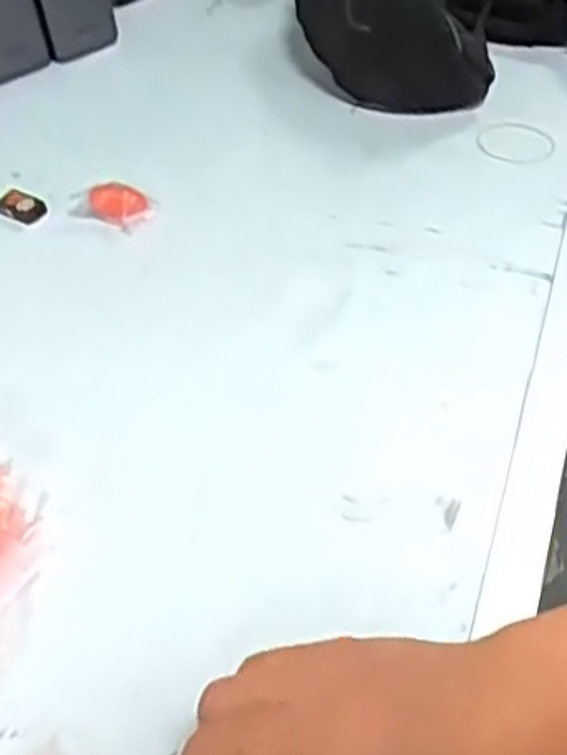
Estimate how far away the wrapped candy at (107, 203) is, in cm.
57.5
